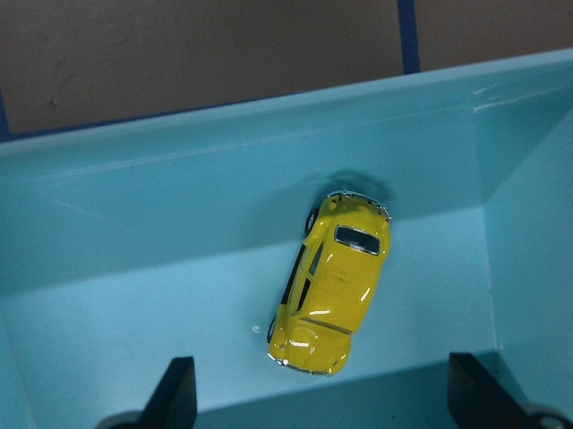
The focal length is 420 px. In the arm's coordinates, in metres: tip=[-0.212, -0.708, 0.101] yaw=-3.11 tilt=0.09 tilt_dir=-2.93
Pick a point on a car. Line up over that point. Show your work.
Car: at (333, 281)
Where the gripper would land: (301, 315)
Gap right in the picture ≈ 0.017 m
Gap up in the picture ≈ 0.018 m
Picture right, in the arm's axes = (cos(yaw), sin(yaw)) = (cos(-3.11), sin(-3.11)) = (-1.000, -0.032)
Picture up, in the arm's axes = (-sin(yaw), cos(yaw)) = (0.032, -1.000)
Move = gap right × picture right + gap up × picture up = 0.017 × (-1.000, -0.032) + 0.018 × (0.032, -1.000) = (-0.016, -0.019) m
Target = tip + move = (-0.212, -0.708) + (-0.016, -0.019) = (-0.228, -0.727) m
Distance to move = √((-0.016)² + (-0.019)²) = 0.025 m
Lined up already (within 0.02 m)? 0.025 ≥ 0.02, so no
